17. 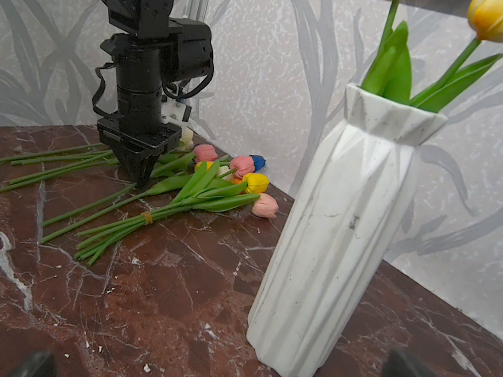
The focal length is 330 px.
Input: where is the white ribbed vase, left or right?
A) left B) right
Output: B
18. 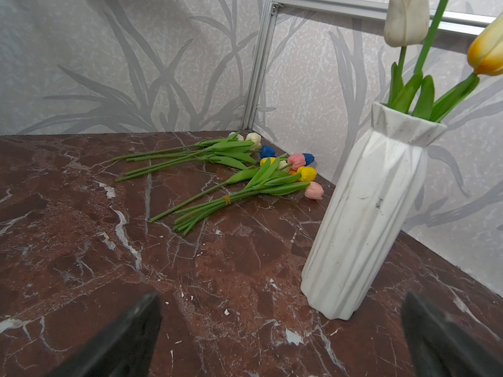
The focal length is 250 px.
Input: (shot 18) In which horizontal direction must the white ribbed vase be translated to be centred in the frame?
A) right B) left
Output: B
